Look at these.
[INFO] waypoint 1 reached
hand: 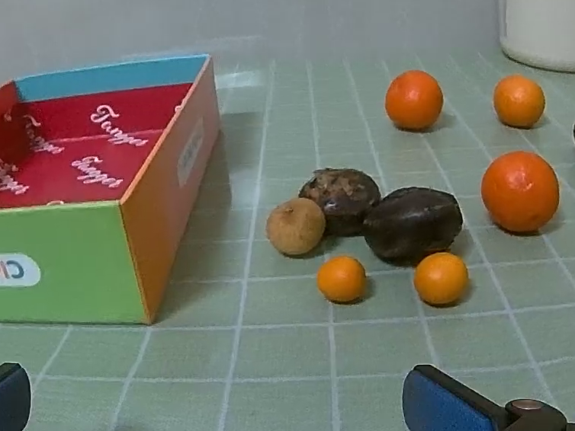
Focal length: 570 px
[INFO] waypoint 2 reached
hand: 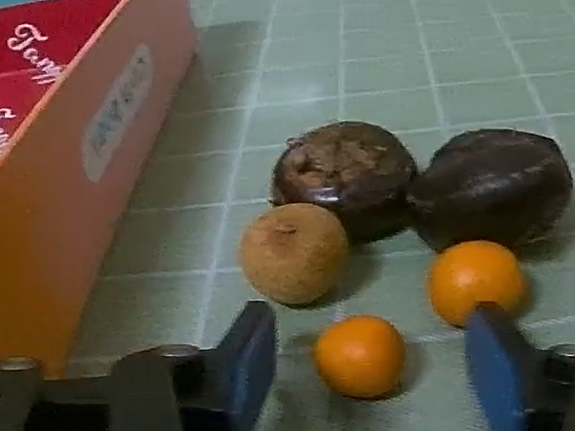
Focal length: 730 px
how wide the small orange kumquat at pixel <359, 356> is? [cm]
Roughly 2 cm
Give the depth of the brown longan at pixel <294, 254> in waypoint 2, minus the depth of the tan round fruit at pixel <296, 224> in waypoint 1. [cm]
-8 cm
